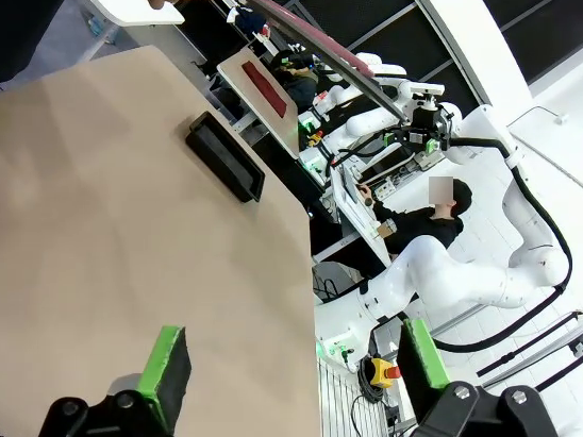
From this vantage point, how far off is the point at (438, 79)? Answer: Somewhere near 4.421 metres.
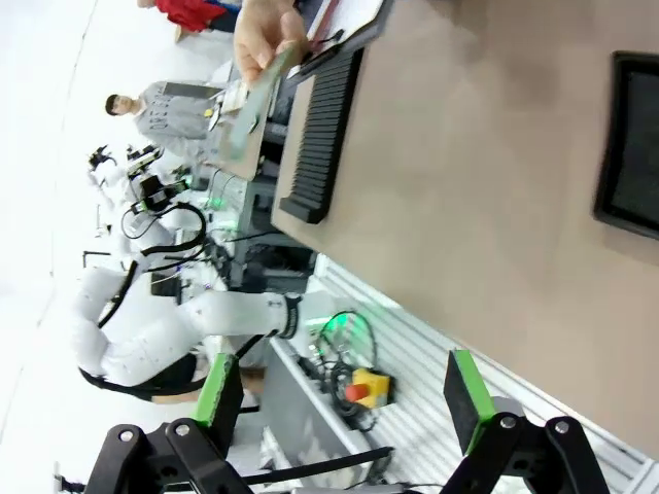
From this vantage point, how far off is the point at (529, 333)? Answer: Somewhere near 0.388 metres.
